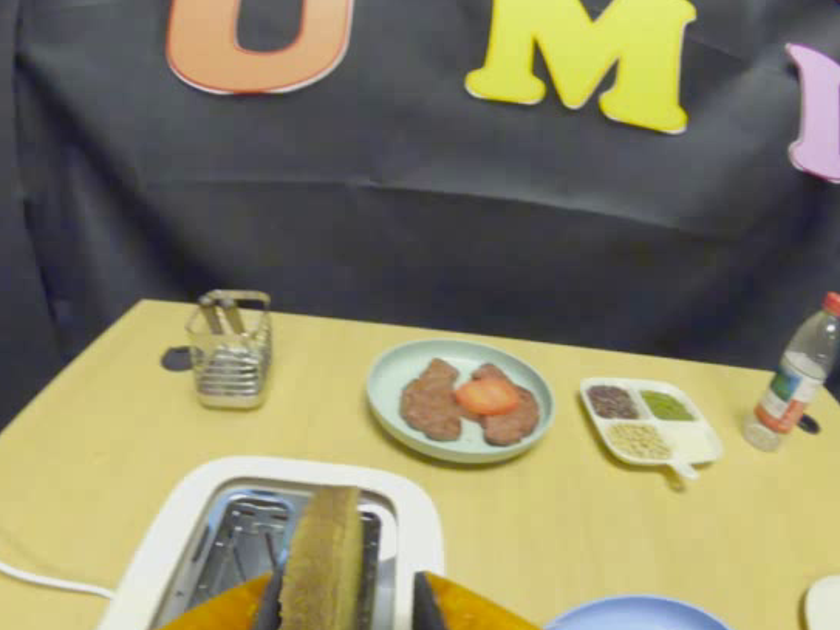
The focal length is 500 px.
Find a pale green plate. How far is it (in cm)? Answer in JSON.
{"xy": [392, 401], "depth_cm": 52.0}
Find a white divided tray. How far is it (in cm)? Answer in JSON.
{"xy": [701, 446], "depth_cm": 46.2}
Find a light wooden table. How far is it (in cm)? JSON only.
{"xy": [64, 477], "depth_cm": 39.6}
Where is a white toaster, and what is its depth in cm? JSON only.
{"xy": [420, 523], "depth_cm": 19.5}
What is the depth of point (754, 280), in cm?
69.7
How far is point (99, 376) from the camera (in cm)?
55.6
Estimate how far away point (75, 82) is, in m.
0.559
